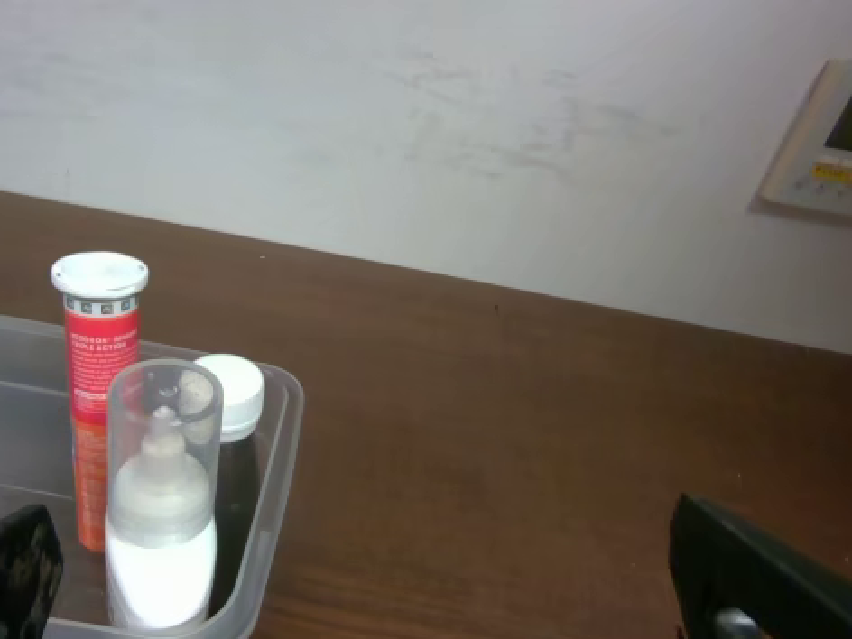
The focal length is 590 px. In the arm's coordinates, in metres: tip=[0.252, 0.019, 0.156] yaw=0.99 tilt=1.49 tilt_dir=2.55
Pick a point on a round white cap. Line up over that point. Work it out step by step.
Round white cap: pixel (91, 277)
Going straight down, the gripper lands: below the image
Offset right in the image ≈ -0.089 m
Offset up in the image ≈ 0.128 m
Image right, in the arm's axes = (cos(yaw), sin(yaw)) = (cos(0.99), sin(0.99)) = (0.549, 0.836)
Image up, in the arm's axes = (-sin(yaw), cos(yaw)) = (-0.836, 0.549)
Move = offset right · image right + offset up · image up = -0.089 · (0.549, 0.836) + 0.128 · (-0.836, 0.549) = (-0.156, -0.004) m
Goal = tip + move = (0.252, 0.019) + (-0.156, -0.004) = (0.096, 0.015) m
Length of the move = √((-0.156)² + (-0.004)²) = 0.156 m
Lined up before moving (within 0.02 m)? 0.156 ≥ 0.02, so no
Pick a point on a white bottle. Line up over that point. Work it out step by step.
White bottle: pixel (159, 520)
Going straight down, the gripper lands: below the image
Offset right in the image ≈ -0.041 m
Offset up in the image ≈ 0.045 m
Image right, in the arm's axes = (cos(yaw), sin(yaw)) = (cos(0.99), sin(0.99)) = (0.549, 0.836)
Image up, in the arm's axes = (-sin(yaw), cos(yaw)) = (-0.836, 0.549)
Move = offset right · image right + offset up · image up = -0.041 · (0.549, 0.836) + 0.045 · (-0.836, 0.549) = (-0.060, -0.010) m
Goal = tip + move = (0.252, 0.019) + (-0.060, -0.010) = (0.192, 0.009) m
Length of the move = √((-0.060)² + (-0.010)²) = 0.061 m
Lined up before moving (within 0.02 m)? 0.061 ≥ 0.02, so no
